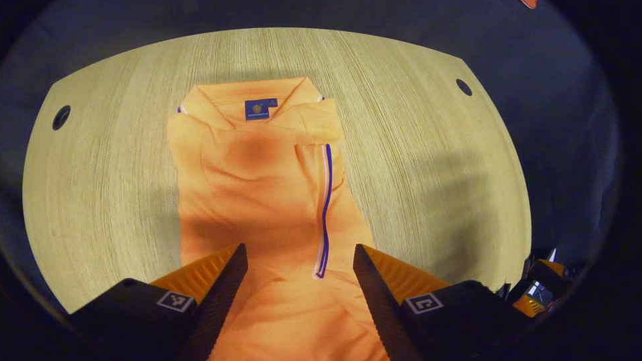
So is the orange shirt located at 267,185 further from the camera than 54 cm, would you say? no
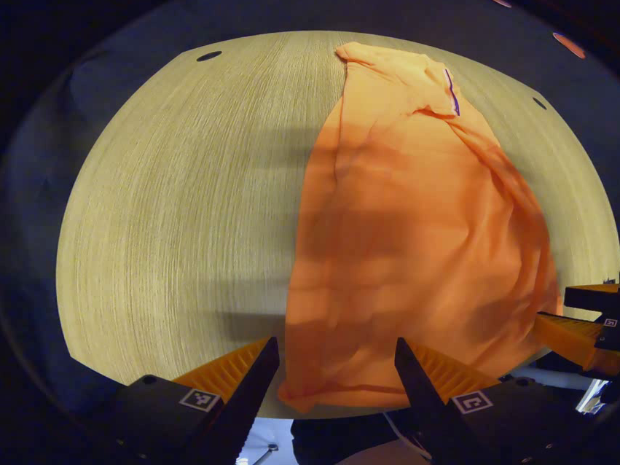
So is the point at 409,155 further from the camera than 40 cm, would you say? no
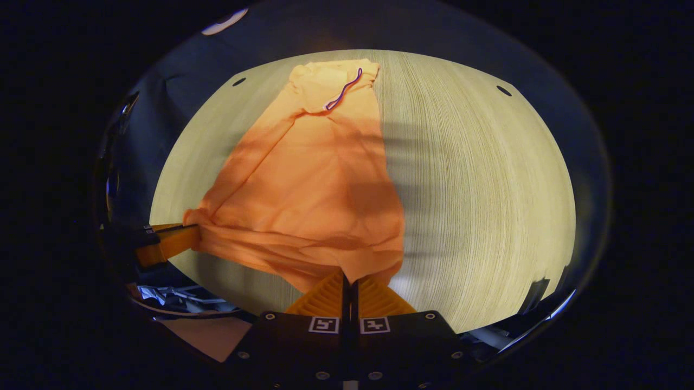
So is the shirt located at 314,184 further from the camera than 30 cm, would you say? no
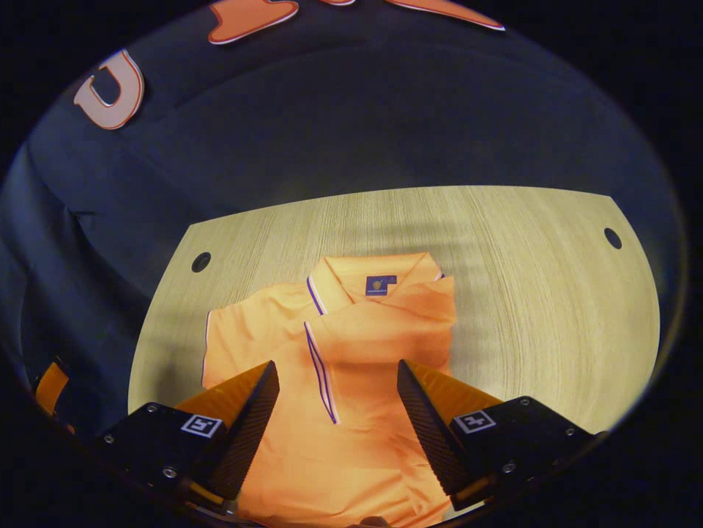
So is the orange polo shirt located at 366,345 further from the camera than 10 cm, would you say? yes
